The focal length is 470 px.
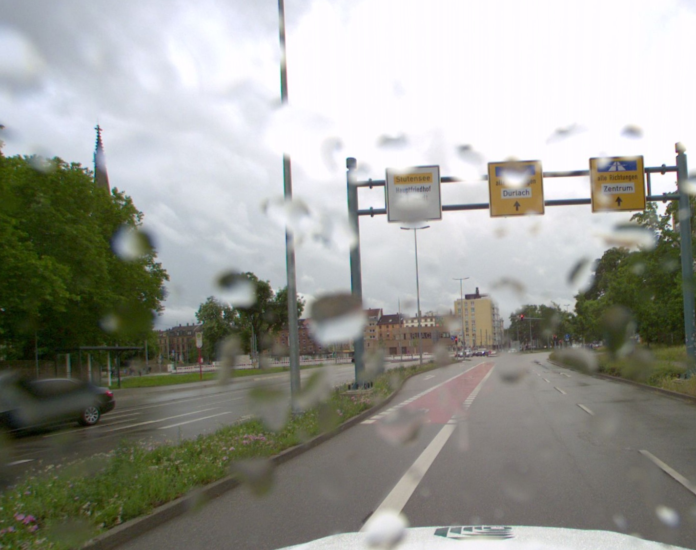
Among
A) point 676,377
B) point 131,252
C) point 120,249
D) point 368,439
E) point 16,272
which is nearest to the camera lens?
point 368,439

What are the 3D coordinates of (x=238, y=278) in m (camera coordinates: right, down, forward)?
(-10.99, 0.71, 56.40)

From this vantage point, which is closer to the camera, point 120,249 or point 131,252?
point 120,249

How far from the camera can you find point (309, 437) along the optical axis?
7965mm

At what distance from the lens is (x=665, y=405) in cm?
1004

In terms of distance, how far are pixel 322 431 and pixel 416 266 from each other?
34050mm

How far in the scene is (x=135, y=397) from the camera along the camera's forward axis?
27.8m

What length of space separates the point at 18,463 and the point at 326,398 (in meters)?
6.21

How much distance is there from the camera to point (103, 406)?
53.7 feet

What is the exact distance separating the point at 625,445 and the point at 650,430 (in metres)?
1.52

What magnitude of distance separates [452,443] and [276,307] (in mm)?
50807

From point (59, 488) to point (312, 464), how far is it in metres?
2.75

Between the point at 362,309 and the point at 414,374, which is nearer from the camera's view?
the point at 362,309

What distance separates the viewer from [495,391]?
1633 centimetres

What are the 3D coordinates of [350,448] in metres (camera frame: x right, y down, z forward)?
(0.06, 2.72, 7.47)

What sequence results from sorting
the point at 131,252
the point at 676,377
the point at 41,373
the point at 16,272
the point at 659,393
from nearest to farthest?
the point at 659,393 < the point at 676,377 < the point at 16,272 < the point at 41,373 < the point at 131,252

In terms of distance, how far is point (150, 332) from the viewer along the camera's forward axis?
58.5m

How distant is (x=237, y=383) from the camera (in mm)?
36712

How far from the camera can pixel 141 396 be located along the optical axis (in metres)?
28.3

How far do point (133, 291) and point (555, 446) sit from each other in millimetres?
46934

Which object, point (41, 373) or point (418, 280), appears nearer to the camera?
point (418, 280)

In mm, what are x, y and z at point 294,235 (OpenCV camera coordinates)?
(-1017, -788, 11150)

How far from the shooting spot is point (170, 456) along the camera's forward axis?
7.34 metres
